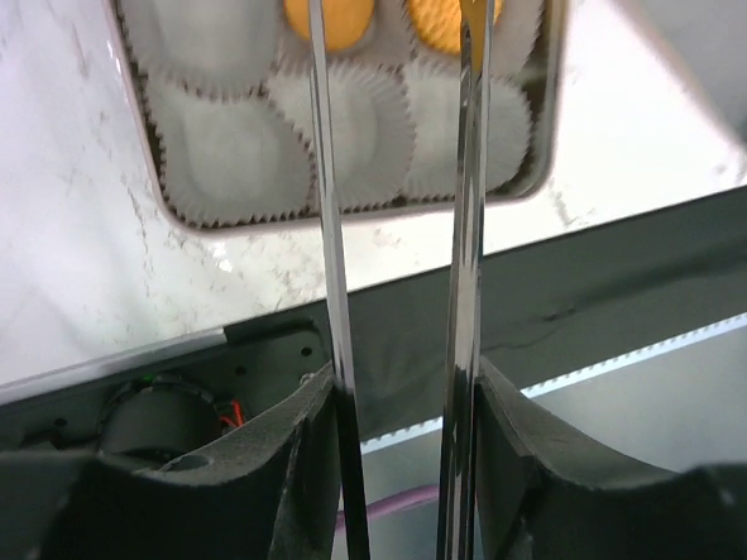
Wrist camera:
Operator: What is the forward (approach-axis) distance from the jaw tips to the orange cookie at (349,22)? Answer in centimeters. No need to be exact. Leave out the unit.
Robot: 16
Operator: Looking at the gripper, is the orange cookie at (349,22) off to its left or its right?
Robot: left
